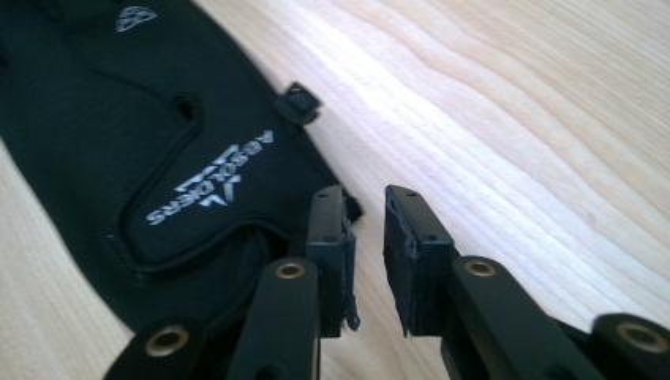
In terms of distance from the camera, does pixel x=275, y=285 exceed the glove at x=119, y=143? No.
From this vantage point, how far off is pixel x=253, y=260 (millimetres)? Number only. 101
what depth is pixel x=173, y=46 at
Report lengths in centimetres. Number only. 14.5
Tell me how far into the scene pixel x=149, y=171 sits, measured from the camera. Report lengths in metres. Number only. 0.127
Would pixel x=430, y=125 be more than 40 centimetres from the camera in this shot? No.
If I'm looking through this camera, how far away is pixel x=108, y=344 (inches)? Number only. 5.3
